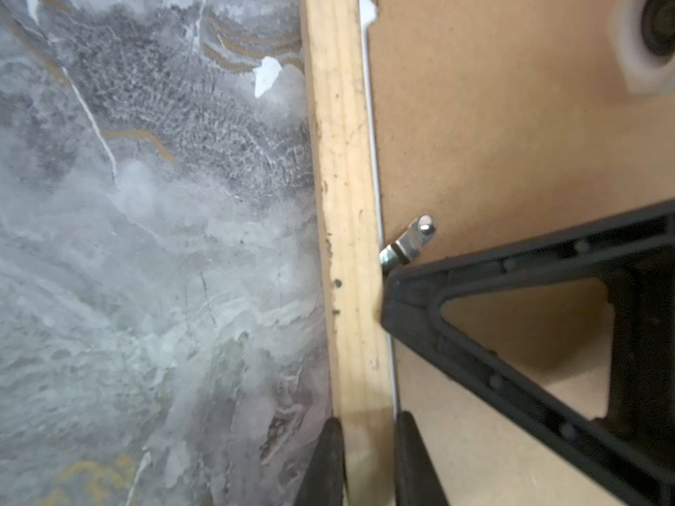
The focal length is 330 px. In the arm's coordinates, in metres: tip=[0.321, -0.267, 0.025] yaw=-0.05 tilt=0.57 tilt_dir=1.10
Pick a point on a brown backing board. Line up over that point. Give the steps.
Brown backing board: at (521, 145)
Spot straight below the gripper: (353, 411)
Gap right in the picture ≈ 0.056 m
Gap up in the picture ≈ 0.083 m
Picture right, in the arm's axes = (cos(yaw), sin(yaw)) = (cos(-0.05), sin(-0.05)) = (0.999, -0.050)
Picture up, in the arm's axes = (-sin(yaw), cos(yaw)) = (0.050, 0.999)
Move = gap right · picture right + gap up · picture up = 0.056 · (0.999, -0.050) + 0.083 · (0.050, 0.999) = (0.060, 0.080) m
New position = tip + move = (0.321, -0.267) + (0.060, 0.080) = (0.381, -0.187) m
Length of the move = √(0.060² + 0.080²) = 0.100 m
Lined up before moving (within 0.02 m)? 0.100 ≥ 0.02, so no
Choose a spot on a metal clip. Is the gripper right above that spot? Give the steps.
Metal clip: at (399, 252)
Spot straight below the gripper: (353, 411)
Gap right in the picture ≈ 0.011 m
Gap up in the picture ≈ 0.049 m
Picture right, in the arm's axes = (cos(yaw), sin(yaw)) = (cos(-0.05), sin(-0.05)) = (0.999, -0.050)
Picture up, in the arm's axes = (-sin(yaw), cos(yaw)) = (0.050, 0.999)
Move = gap right · picture right + gap up · picture up = 0.011 · (0.999, -0.050) + 0.049 · (0.050, 0.999) = (0.013, 0.048) m
New position = tip + move = (0.321, -0.267) + (0.013, 0.048) = (0.334, -0.219) m
Length of the move = √(0.013² + 0.048²) = 0.050 m
Lined up (within 0.02 m)? 0.050 ≥ 0.02, so no
